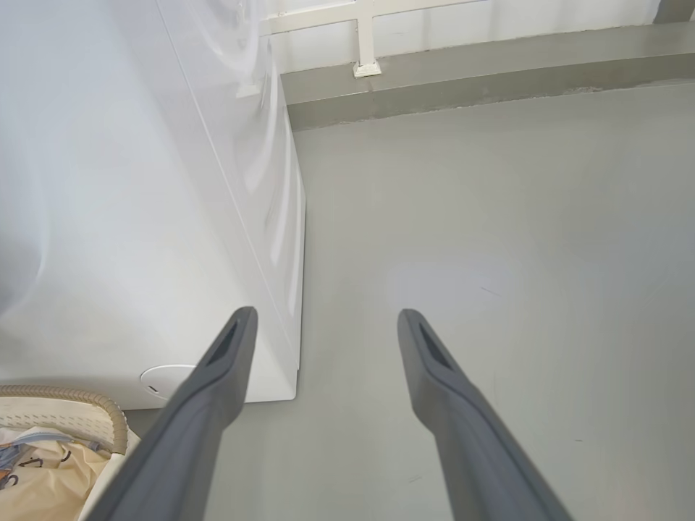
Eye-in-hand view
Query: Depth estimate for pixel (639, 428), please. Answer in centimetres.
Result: About 34.9cm from the camera.
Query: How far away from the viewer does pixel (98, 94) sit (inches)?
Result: 5.7in or so.
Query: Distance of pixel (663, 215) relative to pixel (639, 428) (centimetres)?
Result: 35.1cm
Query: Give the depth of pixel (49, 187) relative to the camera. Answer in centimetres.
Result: I'd estimate 17.5cm.
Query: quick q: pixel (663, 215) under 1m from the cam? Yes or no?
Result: yes
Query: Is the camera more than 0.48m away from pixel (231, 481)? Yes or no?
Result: no
